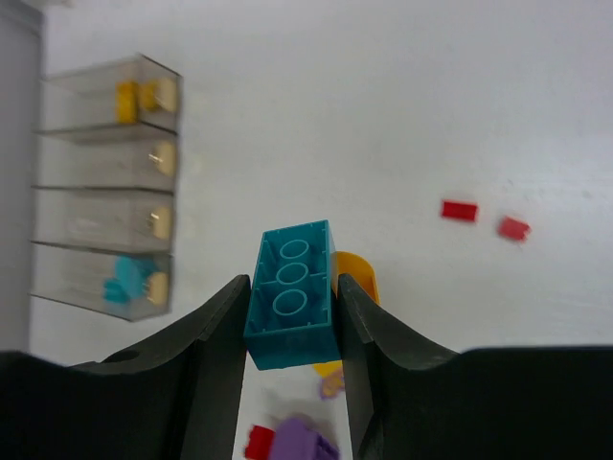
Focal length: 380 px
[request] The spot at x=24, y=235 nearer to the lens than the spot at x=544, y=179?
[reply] no
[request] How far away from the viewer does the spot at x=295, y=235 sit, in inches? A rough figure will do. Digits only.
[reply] 7
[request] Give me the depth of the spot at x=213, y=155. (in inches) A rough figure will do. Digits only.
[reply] 19
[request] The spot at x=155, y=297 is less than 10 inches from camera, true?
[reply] no
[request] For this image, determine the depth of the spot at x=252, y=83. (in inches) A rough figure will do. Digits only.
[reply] 18
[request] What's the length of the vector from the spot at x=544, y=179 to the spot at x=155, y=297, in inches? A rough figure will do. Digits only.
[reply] 17
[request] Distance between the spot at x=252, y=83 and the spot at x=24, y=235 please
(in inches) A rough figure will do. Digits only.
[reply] 22
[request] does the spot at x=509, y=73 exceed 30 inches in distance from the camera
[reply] no
